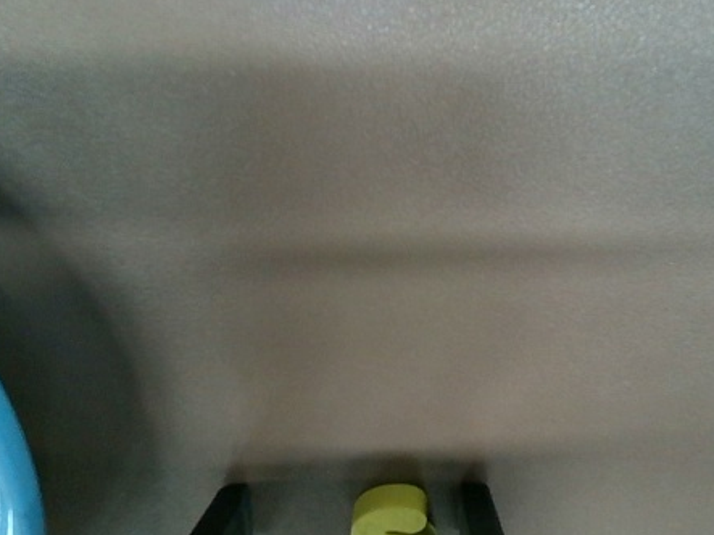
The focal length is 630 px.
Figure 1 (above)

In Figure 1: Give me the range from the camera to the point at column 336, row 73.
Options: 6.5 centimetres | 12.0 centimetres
12.0 centimetres
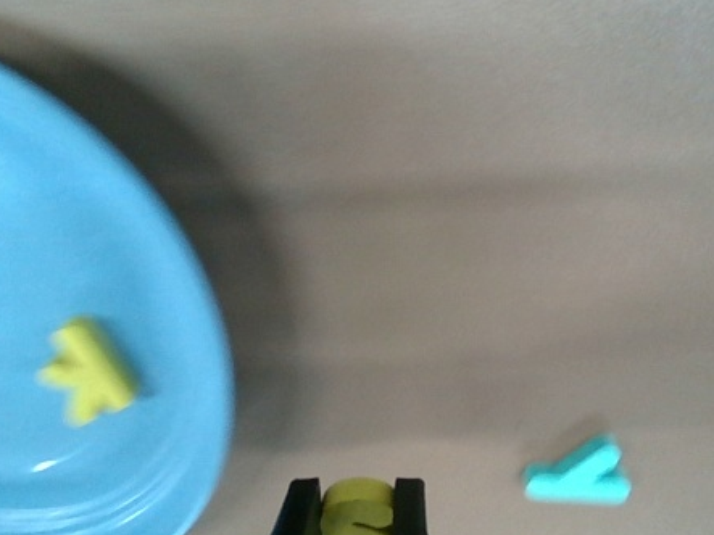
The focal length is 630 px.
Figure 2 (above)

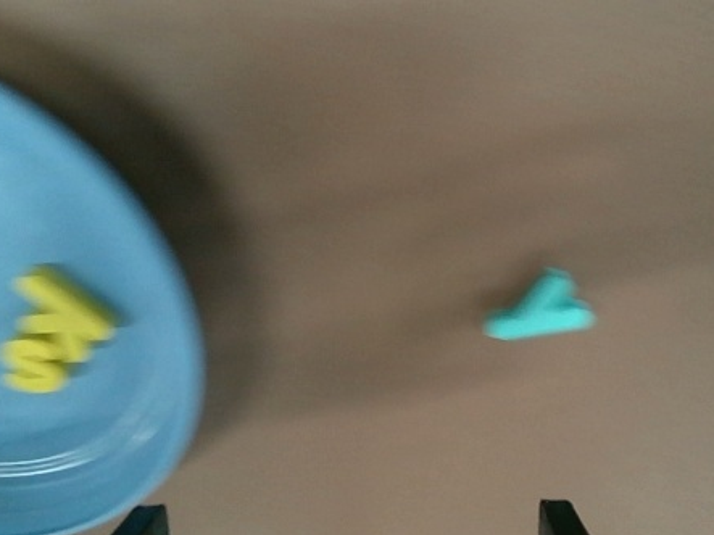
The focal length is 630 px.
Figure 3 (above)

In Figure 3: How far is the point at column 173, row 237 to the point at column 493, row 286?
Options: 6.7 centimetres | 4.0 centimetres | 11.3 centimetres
11.3 centimetres
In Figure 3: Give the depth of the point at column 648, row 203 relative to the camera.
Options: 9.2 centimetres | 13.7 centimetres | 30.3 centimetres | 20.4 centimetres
20.4 centimetres
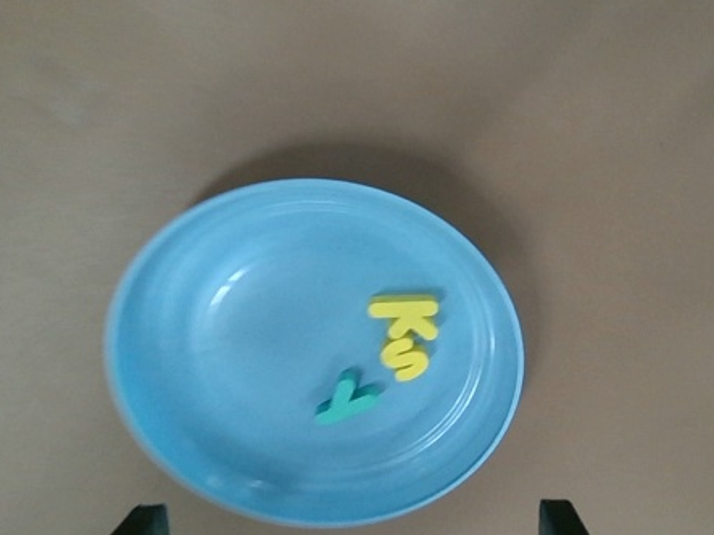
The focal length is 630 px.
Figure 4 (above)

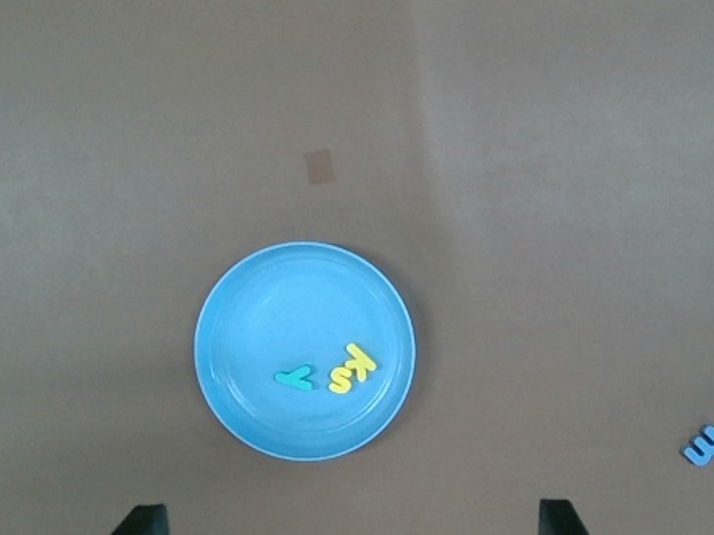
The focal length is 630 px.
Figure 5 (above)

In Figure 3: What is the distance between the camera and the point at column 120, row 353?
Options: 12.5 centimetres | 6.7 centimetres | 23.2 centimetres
23.2 centimetres
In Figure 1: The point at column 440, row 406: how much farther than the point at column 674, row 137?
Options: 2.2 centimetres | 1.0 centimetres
2.2 centimetres
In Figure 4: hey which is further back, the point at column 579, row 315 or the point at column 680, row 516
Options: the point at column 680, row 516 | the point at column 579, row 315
the point at column 680, row 516
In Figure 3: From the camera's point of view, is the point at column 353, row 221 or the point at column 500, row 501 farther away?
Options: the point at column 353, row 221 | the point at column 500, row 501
the point at column 500, row 501
